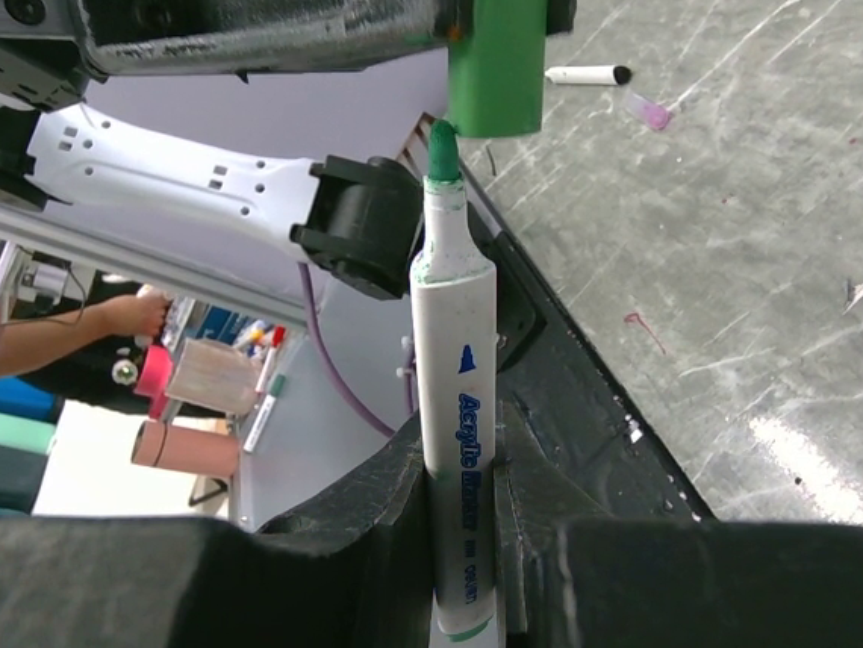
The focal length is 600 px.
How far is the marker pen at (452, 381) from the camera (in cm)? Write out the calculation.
Real size ≈ 1.2 cm
Endpoints: (418, 381), (494, 381)
Apparent size = 494 − 418 = 76 px
Depth = focal length × real size / apparent size = 600 × 1.2 / 76 = 9.5 cm
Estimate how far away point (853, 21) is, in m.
0.30
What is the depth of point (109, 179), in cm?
39.2
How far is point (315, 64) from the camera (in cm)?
8.6
